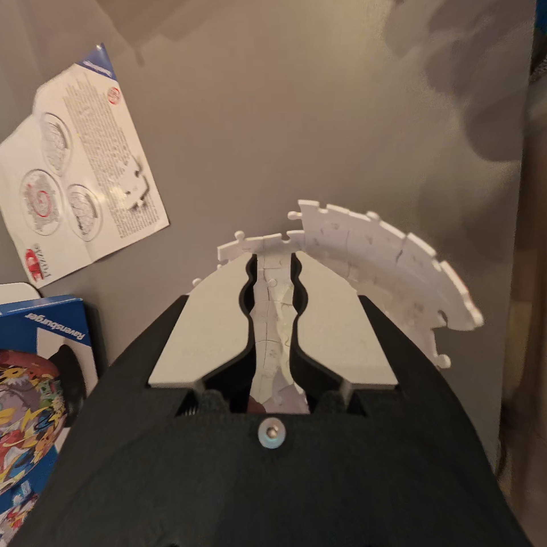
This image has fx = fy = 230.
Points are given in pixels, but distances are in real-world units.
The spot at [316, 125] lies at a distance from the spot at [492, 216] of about 4.4 inches.
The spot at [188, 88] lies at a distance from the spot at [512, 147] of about 7.9 inches.
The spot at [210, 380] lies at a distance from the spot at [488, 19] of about 7.9 inches.
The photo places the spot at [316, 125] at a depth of 5.6 inches.
